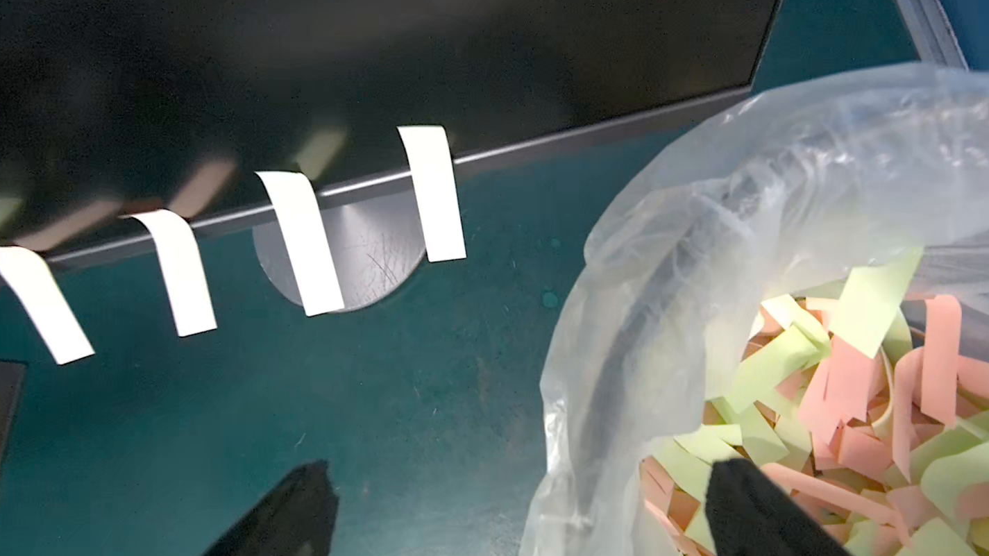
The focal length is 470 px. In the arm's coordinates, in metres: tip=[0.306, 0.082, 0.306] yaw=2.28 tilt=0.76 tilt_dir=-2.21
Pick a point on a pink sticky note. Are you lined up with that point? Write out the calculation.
Pink sticky note: pixel (944, 309)
Spot straight below the gripper: (536, 469)
Offset right in the picture ≈ 0.192 m
Offset up in the picture ≈ 0.054 m
Picture right, in the arm's axes = (cos(yaw), sin(yaw)) = (cos(2.28), sin(2.28)) = (-0.651, 0.759)
Picture up, in the arm's axes = (-sin(yaw), cos(yaw)) = (-0.759, -0.651)
Move = offset right * picture right + offset up * picture up = 0.192 * (-0.651, 0.759) + 0.054 * (-0.759, -0.651) = (-0.166, 0.111) m
Goal = tip + move = (0.306, 0.082) + (-0.166, 0.111) = (0.140, 0.193) m
Length of the move = sqrt((-0.166)^2 + 0.111^2) = 0.200 m
Lined up (within 0.02 m)? 0.200 >= 0.02, so no
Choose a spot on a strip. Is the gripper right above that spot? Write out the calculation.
Strip: pixel (19, 265)
Spot straight below the gripper: (536, 469)
Offset right in the picture ≈ -0.301 m
Offset up in the picture ≈ 0.074 m
Picture right, in the arm's axes = (cos(yaw), sin(yaw)) = (cos(2.28), sin(2.28)) = (-0.651, 0.759)
Picture up, in the arm's axes = (-sin(yaw), cos(yaw)) = (-0.759, -0.651)
Move = offset right * picture right + offset up * picture up = -0.301 * (-0.651, 0.759) + 0.074 * (-0.759, -0.651) = (0.140, -0.277) m
Goal = tip + move = (0.306, 0.082) + (0.140, -0.277) = (0.446, -0.195) m
Length of the move = sqrt(0.140^2 + (-0.277)^2) = 0.310 m
Lined up (within 0.02 m)? 0.310 >= 0.02, so no
